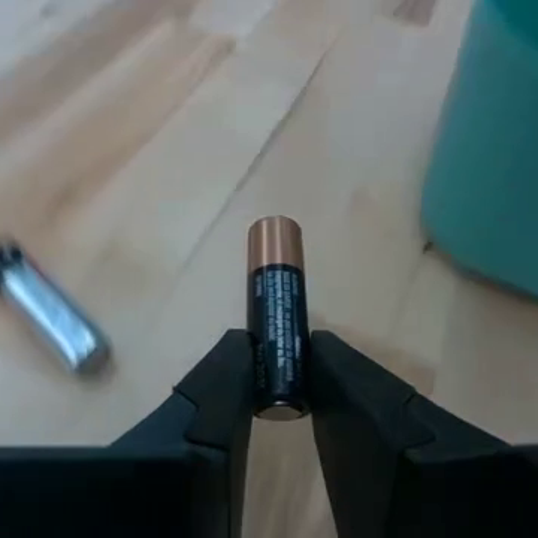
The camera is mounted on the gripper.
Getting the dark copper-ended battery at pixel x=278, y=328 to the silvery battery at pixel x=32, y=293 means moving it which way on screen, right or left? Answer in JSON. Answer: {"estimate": "left"}
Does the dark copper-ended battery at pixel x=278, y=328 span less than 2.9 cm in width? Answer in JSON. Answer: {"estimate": true}
